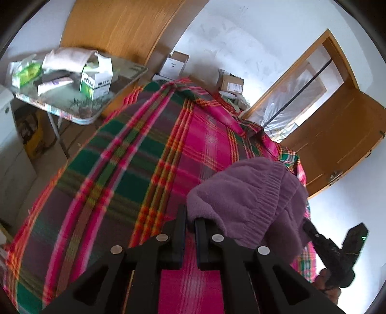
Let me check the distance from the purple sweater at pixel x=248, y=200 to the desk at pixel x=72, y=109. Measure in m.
~0.508m.
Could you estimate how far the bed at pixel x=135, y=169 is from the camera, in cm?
~19.9cm.
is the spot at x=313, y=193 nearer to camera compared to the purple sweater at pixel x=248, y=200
No.
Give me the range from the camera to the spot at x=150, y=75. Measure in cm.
~99.8cm.
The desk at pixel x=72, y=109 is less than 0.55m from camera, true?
Yes.
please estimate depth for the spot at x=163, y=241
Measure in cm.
~7.6cm.
